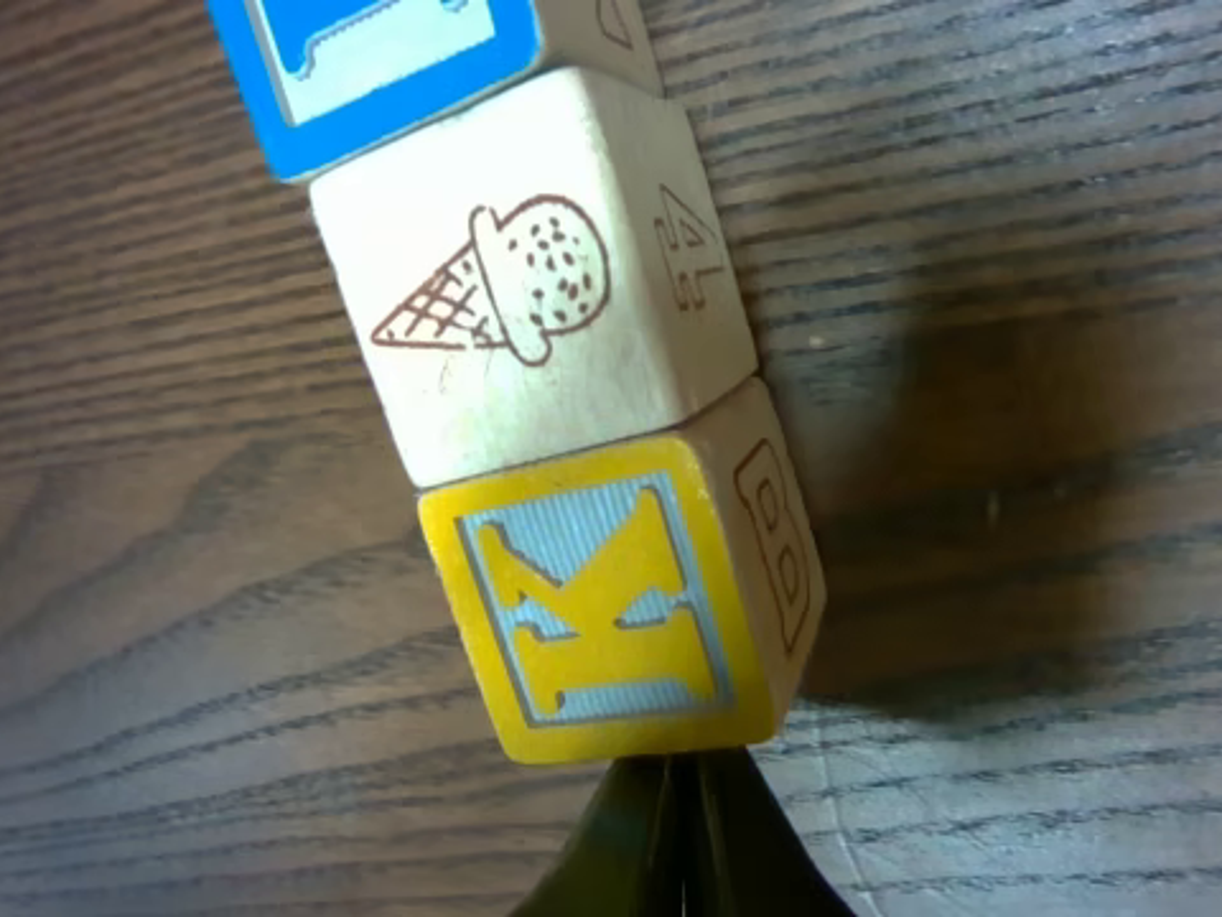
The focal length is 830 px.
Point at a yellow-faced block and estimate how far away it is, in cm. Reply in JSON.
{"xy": [622, 551], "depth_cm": 7.7}
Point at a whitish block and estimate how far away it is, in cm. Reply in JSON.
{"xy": [520, 230], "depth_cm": 7.3}
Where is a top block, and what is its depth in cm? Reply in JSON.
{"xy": [357, 67], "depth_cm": 7.4}
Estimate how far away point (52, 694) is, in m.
0.155
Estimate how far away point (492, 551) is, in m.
0.081
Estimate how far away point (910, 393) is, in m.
0.095
